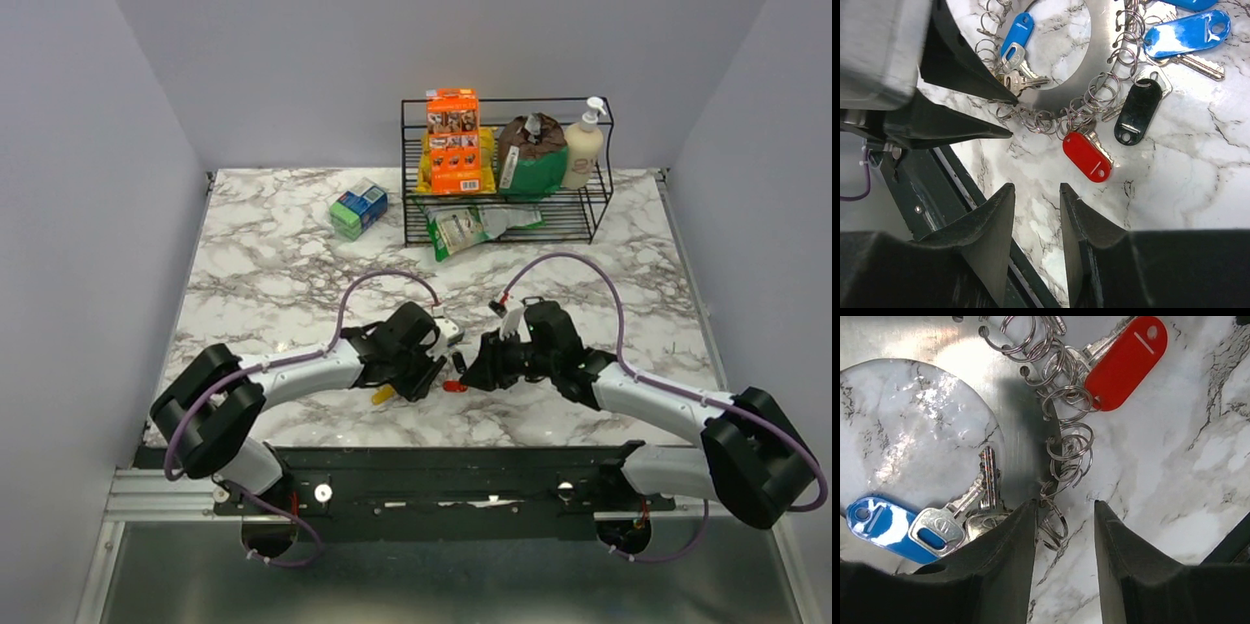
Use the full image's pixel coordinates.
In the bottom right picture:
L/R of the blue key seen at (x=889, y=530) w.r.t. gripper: left
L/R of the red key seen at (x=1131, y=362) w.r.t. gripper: right
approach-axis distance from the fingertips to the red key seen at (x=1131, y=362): 5.2 cm
